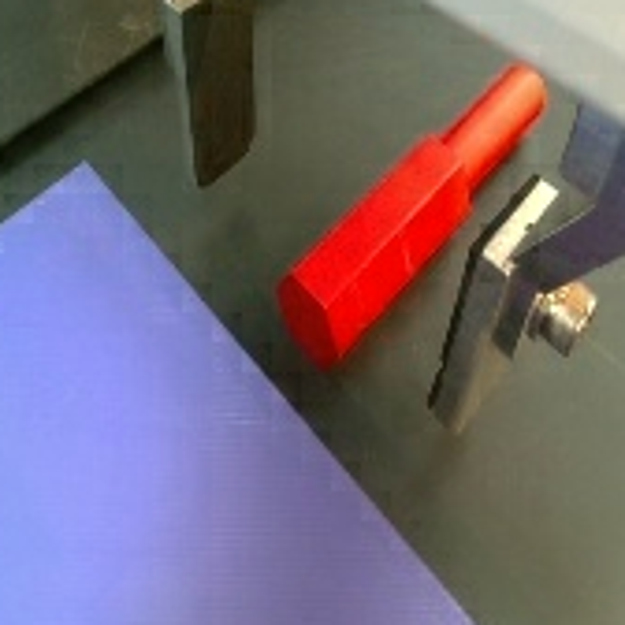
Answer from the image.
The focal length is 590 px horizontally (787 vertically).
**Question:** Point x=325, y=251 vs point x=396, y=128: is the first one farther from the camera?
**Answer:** no

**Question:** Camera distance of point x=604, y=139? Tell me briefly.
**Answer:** The range from the camera to point x=604, y=139 is 9.5 cm.

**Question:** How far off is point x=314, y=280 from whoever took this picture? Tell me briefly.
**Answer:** Point x=314, y=280 is at a depth of 13.9 cm.

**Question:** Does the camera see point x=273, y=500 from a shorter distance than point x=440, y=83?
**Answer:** yes

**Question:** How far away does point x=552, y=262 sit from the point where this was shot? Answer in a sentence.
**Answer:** The estimated depth of point x=552, y=262 from the camera is 10.6 cm.

